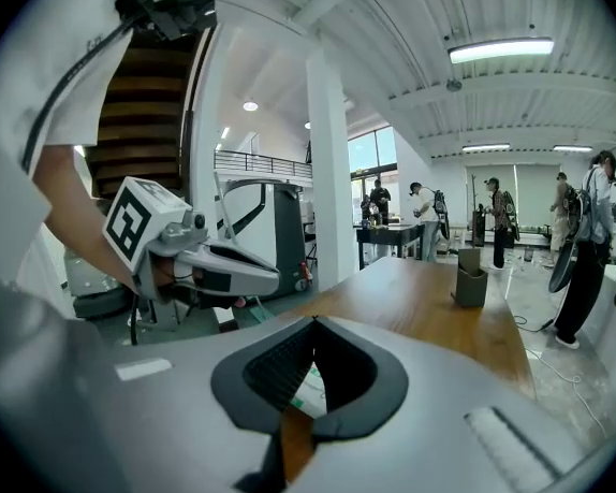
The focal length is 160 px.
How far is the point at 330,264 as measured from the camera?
1.284 meters

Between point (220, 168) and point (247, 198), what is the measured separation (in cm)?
577.6

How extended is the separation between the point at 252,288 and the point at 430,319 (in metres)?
0.448

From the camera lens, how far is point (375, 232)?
152.4 centimetres

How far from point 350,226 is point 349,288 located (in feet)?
2.530

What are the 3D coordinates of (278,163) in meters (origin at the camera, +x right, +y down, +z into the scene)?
(-1.424, -3.889, 7.061)

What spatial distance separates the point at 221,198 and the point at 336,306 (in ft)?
2.715

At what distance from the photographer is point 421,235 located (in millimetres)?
1837

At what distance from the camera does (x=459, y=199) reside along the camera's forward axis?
383.0 centimetres

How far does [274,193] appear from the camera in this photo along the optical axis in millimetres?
1322

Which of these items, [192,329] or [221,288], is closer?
[221,288]

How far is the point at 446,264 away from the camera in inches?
27.02

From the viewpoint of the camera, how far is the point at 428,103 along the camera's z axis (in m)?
1.790

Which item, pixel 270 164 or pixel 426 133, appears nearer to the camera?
pixel 426 133

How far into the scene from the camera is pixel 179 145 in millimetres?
1495

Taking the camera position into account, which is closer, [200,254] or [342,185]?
[200,254]

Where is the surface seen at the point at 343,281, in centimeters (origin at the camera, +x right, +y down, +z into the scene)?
(14.7, 14.7, 65.0)
